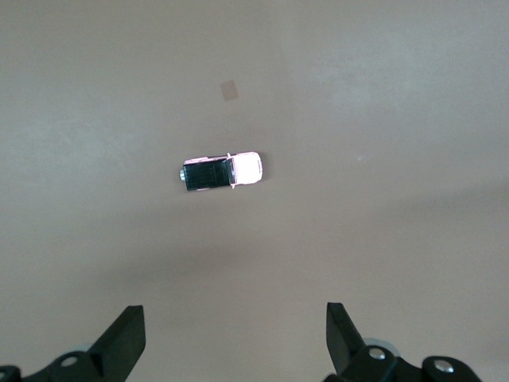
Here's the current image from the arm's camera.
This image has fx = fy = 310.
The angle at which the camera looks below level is 80 deg.
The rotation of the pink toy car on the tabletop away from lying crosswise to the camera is 6 deg.
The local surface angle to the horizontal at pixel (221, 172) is 2 deg.
